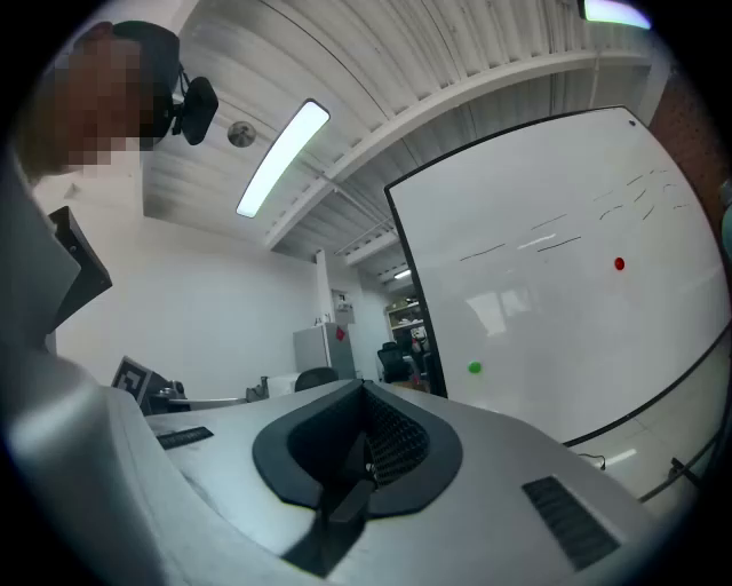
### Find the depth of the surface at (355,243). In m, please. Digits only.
3.64

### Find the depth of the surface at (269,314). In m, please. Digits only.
2.48

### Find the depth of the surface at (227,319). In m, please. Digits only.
1.97

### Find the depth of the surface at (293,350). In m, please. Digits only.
2.57

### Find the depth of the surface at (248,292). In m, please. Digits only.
2.33

